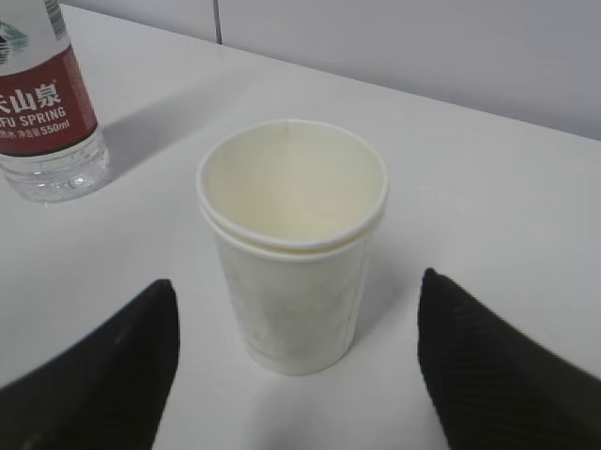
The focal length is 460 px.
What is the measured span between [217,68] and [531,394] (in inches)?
17.85

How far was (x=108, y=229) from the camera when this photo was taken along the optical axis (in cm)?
27.5

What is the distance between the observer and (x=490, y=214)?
10.98 inches

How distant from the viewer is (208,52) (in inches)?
20.12

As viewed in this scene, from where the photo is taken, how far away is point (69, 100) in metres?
0.270

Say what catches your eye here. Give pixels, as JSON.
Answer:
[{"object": "cup", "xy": [291, 234]}]

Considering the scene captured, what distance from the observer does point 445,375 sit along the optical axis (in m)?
0.103

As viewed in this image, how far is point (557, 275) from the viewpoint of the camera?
0.238 metres

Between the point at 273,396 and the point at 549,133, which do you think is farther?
the point at 549,133

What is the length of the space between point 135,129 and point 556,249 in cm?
31.0

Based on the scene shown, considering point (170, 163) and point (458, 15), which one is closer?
point (170, 163)

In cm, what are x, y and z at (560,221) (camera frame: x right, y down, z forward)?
(15.0, 0.8, 27.2)

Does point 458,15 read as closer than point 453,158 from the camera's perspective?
No

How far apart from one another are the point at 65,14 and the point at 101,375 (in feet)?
2.259

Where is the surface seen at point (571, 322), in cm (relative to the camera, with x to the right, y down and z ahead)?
(12.4, 5.3, 21.4)

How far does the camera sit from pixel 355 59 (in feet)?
1.481

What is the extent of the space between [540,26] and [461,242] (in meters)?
0.203

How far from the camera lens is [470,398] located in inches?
3.59
